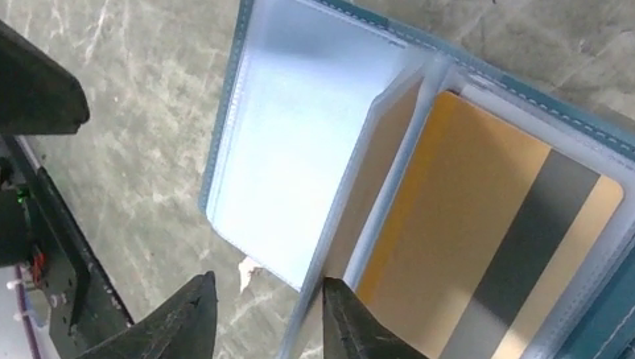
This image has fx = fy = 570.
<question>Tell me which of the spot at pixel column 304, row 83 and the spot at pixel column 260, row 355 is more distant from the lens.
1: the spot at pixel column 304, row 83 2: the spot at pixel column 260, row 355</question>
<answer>2</answer>
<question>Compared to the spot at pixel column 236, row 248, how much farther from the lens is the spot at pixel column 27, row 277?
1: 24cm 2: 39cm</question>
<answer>1</answer>
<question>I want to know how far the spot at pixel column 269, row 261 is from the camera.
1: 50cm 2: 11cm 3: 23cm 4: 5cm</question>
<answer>3</answer>
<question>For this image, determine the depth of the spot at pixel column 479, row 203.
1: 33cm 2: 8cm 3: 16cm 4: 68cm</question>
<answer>3</answer>
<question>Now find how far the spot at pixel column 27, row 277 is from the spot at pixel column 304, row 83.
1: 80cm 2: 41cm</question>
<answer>2</answer>
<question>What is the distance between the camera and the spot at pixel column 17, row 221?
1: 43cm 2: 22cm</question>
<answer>1</answer>
